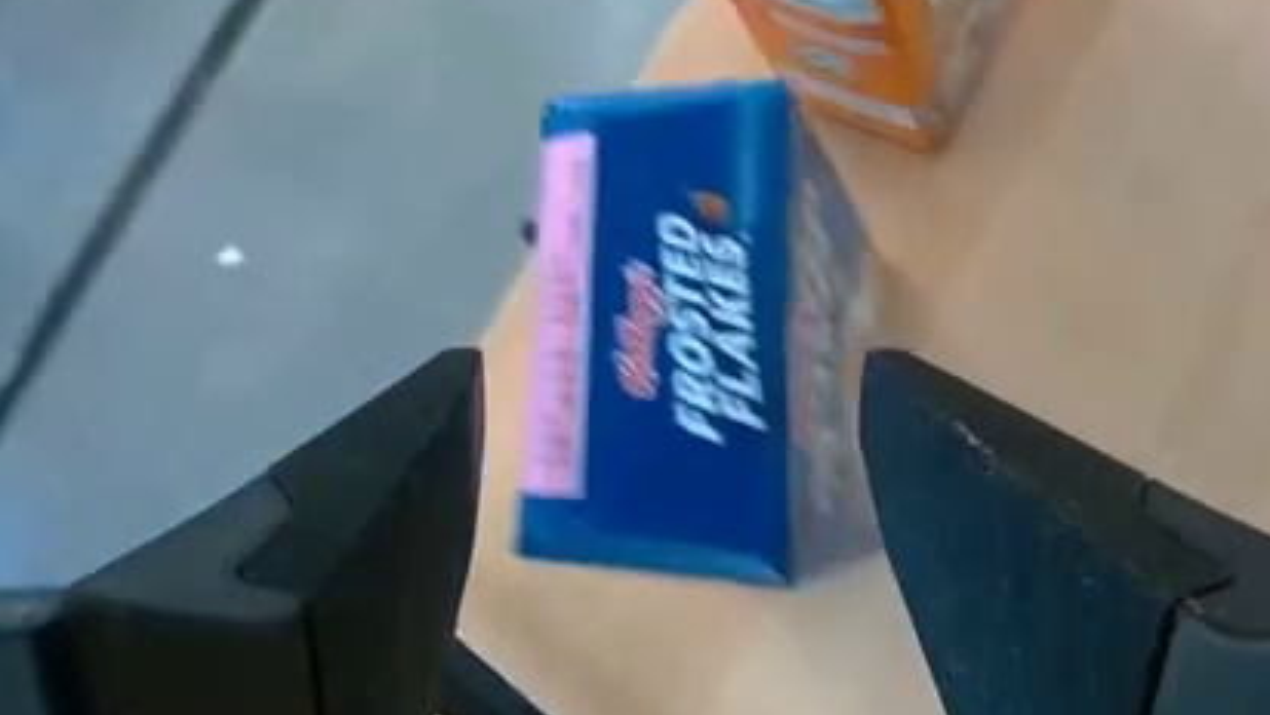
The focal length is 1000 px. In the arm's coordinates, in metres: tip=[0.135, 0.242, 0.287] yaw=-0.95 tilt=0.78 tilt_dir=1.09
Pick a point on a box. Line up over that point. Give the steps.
Box: pixel (707, 278)
Spot straight below the gripper: (760, 428)
Error right in the image ~ -0.006 m
Error up in the image ~ 0.021 m
Image right, in the arm's axes = (cos(yaw), sin(yaw)) = (cos(-0.95), sin(-0.95)) = (0.582, -0.813)
Image up, in the arm's axes = (-sin(yaw), cos(yaw)) = (0.813, 0.582)
Move = error right * image right + error up * image up = -0.006 * (0.582, -0.813) + 0.021 * (0.813, 0.582) = (0.014, 0.017) m
Target = tip + move = (0.135, 0.242) + (0.014, 0.017) = (0.149, 0.259) m
Distance to move = sqrt(0.014**2 + 0.017**2) = 0.022 m
Lined up before the move (within 0.02 m)? 0.022 >= 0.02, so no
